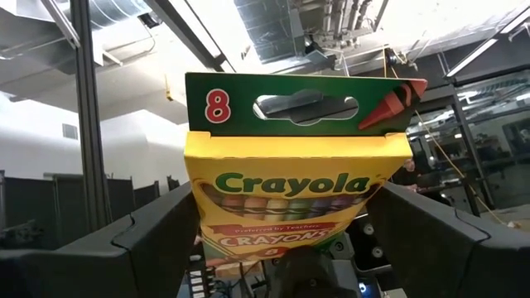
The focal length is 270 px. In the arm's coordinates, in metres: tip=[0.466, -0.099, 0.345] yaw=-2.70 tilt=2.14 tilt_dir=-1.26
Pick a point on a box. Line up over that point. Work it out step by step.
Box: pixel (289, 190)
Where the gripper would land: (293, 212)
Gap right in the picture ≈ -0.001 m
Gap up in the picture ≈ -0.017 m (as if seen from straight overhead; perspective puts the point's pixel above the landing spot)
Picture right, in the arm's axes = (cos(yaw), sin(yaw)) = (cos(-2.70), sin(-2.70)) = (-0.904, -0.427)
Picture up, in the arm's axes = (-sin(yaw), cos(yaw)) = (0.427, -0.904)
Move = gap right × picture right + gap up × picture up = -0.001 × (-0.904, -0.427) + (-0.017) × (0.427, -0.904) = (-0.006, 0.016) m
Target = tip + move = (0.466, -0.099) + (-0.006, 0.016) = (0.460, -0.083) m
Distance to move = √((-0.006)² + 0.016²) = 0.017 m
Already lined up (within 0.02 m)? 0.017 < 0.02, so yes
